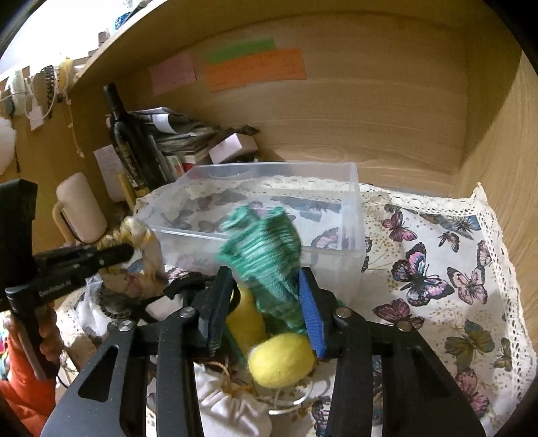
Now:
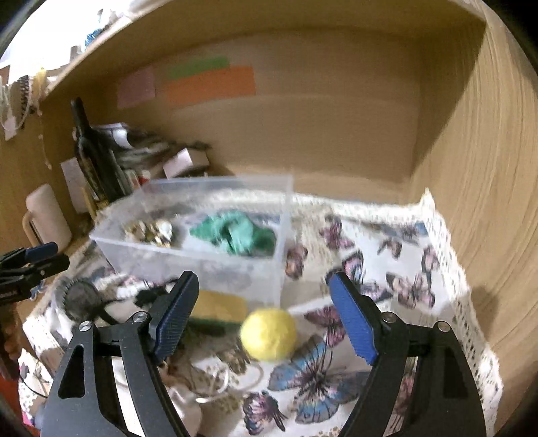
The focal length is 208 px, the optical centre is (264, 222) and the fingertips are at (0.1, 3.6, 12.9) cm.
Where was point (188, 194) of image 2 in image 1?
[238, 180]
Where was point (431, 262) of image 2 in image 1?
[484, 257]
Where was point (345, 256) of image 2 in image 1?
[408, 249]
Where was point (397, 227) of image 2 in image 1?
[452, 219]
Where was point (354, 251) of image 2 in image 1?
[416, 243]
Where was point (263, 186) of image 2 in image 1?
[318, 173]
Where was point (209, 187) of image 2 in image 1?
[260, 173]
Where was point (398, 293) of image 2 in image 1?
[458, 289]
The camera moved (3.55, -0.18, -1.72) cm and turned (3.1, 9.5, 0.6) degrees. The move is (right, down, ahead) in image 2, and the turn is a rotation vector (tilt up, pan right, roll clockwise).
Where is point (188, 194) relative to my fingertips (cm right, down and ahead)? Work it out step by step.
In image 1: (238, 180)
Lens distortion: too large to triangulate
Depth by eye ≈ 34.5 cm
Right of the camera ≈ -13.2 cm
Down from the camera ≈ -5.0 cm
From the fingertips = (right, down, depth) - fingertips = (-13.2, -5.0, 34.5) - (0.1, 3.6, 12.9) = (-13.3, -8.6, 21.6) cm
Is that point where the fingertips would close? no
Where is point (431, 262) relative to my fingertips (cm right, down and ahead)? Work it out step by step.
In image 1: (484, 257)
Lens distortion: too large to triangulate
Depth by eye ≈ 20.6 cm
Right of the camera ≈ 22.3 cm
Down from the camera ≈ 5.3 cm
From the fingertips = (right, down, depth) - fingertips = (22.3, 5.3, 20.6) - (0.1, 3.6, 12.9) = (22.2, 1.7, 7.7) cm
Is that point where the fingertips would close? no
